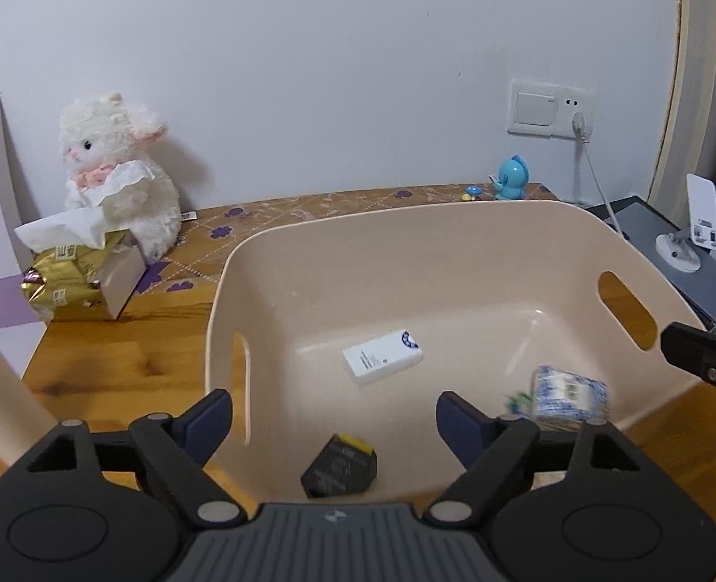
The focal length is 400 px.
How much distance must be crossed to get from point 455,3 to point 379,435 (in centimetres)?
53.8

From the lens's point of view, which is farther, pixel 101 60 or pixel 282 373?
pixel 101 60

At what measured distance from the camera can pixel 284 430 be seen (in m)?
0.28

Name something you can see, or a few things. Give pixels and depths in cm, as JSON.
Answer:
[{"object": "gold tissue box", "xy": [70, 277], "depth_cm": 36.2}, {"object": "beige plastic basket", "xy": [313, 236], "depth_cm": 28.8}, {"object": "blue-and-white tissue pack", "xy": [568, 394], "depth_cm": 26.7}, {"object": "blue figurine", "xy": [510, 178], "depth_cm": 53.1}, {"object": "white plush lamb", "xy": [114, 167], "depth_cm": 40.1}]

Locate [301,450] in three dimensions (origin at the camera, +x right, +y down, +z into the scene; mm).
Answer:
(-40, 115, 269)

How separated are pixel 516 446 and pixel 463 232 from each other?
25.0 centimetres

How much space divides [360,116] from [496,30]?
248mm

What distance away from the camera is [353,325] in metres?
0.35

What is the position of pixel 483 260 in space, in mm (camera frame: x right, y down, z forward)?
(109, -26, 331)

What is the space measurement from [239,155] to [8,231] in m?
0.39

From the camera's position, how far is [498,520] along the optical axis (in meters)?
0.06

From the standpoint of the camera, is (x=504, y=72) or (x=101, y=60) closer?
(x=101, y=60)

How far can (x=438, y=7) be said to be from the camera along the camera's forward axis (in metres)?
0.43

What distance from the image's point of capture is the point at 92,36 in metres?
0.36

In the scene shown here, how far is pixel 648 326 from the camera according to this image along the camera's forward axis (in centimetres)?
35.1

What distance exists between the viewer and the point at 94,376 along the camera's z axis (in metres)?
0.32

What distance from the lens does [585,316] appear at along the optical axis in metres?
0.32

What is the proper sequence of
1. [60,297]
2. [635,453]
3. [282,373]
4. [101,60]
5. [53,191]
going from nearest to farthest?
[635,453]
[282,373]
[60,297]
[101,60]
[53,191]
